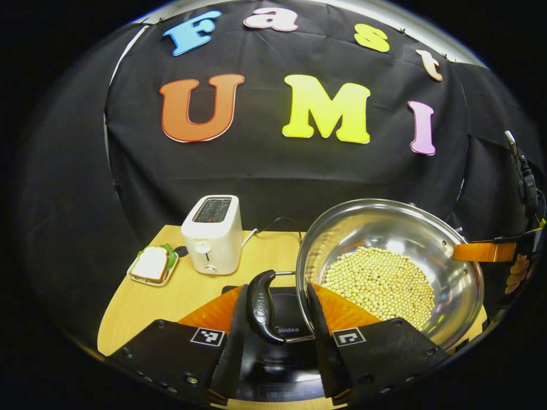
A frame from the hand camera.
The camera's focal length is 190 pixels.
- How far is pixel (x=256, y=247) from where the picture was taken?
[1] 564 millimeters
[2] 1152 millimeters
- 1
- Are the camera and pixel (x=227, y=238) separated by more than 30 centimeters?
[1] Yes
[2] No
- 1
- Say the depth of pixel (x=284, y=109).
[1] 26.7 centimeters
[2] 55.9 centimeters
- 2
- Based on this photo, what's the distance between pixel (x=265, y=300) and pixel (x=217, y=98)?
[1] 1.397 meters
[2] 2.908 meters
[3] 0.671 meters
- 3
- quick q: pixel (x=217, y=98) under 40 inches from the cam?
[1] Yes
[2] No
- 1
